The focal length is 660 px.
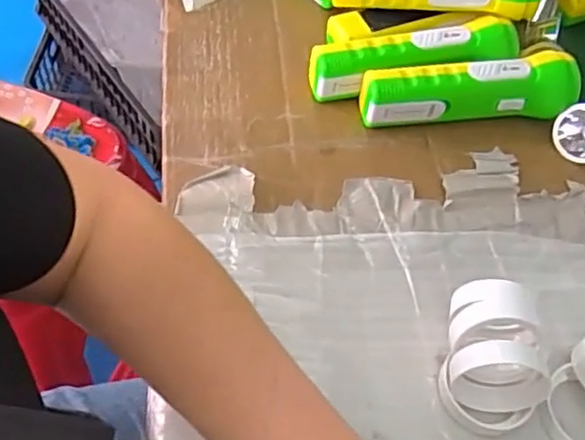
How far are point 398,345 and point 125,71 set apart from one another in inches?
37.32

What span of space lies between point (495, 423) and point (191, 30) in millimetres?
370

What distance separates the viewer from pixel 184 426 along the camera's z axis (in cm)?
36.2

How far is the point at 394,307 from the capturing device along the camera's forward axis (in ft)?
1.38

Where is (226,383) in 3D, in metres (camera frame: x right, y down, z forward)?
(-0.030, 0.071, 0.296)

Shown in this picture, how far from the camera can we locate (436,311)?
420 mm

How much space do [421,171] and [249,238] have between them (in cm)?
13.7

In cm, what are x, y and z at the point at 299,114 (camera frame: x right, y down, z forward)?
(0.5, -8.1, 50.2)

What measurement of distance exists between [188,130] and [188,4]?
12.3 centimetres

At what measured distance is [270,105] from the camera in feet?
1.65

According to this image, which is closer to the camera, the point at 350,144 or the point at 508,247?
the point at 508,247

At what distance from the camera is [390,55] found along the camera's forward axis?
48.6cm

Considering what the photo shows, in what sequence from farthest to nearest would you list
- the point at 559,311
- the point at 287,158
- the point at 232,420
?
the point at 287,158 > the point at 559,311 > the point at 232,420

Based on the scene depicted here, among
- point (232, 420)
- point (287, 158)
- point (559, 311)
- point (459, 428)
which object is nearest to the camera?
point (232, 420)

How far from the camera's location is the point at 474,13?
0.50 m

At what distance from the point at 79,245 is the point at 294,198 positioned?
0.18m

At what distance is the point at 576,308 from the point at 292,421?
0.22 meters

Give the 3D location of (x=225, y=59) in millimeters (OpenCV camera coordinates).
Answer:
(-55, -130, 527)

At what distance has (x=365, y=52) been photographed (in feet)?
1.59

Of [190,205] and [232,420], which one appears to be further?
[190,205]

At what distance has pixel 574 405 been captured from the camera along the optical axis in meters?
0.39

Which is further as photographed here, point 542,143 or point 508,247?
point 542,143

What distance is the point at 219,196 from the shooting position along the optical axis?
448mm
